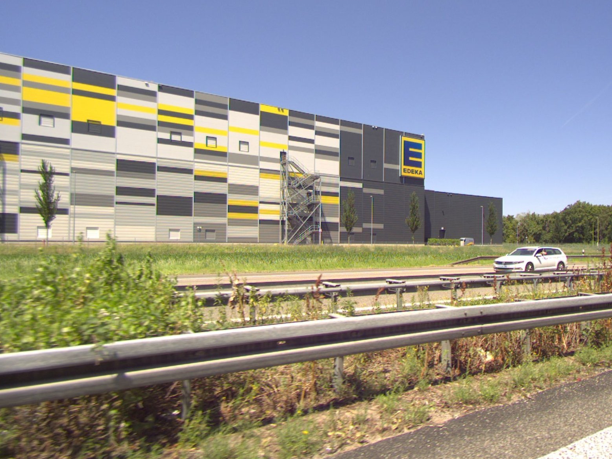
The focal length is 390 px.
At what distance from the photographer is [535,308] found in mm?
4225

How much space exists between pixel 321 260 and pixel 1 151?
58646 mm

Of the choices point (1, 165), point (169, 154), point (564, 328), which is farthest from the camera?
point (169, 154)

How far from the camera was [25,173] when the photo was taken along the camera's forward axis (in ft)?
210

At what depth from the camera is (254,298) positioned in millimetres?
5181

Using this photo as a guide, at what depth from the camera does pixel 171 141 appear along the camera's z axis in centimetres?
7363

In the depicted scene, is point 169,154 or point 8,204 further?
point 169,154

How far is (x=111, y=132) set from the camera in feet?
227

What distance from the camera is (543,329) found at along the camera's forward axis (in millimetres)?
4656

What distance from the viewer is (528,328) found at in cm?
480

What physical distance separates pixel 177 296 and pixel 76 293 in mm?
1188

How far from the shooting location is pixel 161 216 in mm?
72491

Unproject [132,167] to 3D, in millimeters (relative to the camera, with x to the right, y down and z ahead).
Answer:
(-30136, -10422, 70584)

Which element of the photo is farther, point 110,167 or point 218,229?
point 218,229

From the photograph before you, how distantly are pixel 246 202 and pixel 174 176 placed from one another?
14095mm

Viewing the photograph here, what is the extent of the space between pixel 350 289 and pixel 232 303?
244 cm

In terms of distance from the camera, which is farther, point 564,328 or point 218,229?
point 218,229

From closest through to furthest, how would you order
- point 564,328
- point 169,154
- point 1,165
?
point 564,328
point 1,165
point 169,154

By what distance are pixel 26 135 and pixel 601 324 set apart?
77450 mm

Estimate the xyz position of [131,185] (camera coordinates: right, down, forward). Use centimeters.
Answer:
(-3030, -737, 7046)

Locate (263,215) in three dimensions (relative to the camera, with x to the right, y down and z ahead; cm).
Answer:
(-872, -274, 8095)

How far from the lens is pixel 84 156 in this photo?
67.5 metres

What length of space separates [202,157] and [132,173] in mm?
12395
